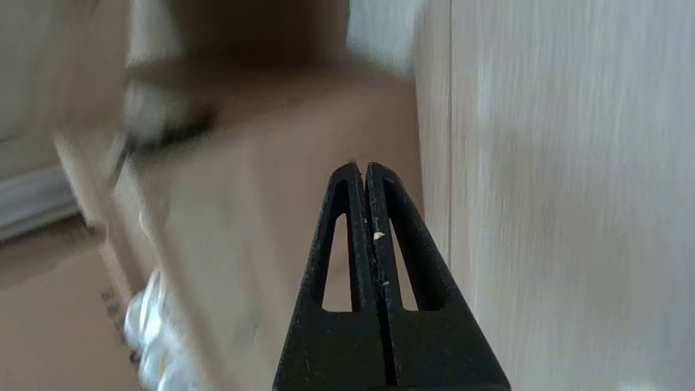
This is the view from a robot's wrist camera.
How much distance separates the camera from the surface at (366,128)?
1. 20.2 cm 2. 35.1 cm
1. 20.2 cm
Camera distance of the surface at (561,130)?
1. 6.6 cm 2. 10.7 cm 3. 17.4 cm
3. 17.4 cm
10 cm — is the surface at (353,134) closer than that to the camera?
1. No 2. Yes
1. No
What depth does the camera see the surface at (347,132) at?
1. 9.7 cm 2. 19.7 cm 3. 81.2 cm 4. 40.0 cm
2. 19.7 cm
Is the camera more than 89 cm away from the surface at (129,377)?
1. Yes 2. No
1. Yes
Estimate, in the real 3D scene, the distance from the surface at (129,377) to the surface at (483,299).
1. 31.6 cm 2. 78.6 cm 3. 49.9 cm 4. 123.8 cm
4. 123.8 cm
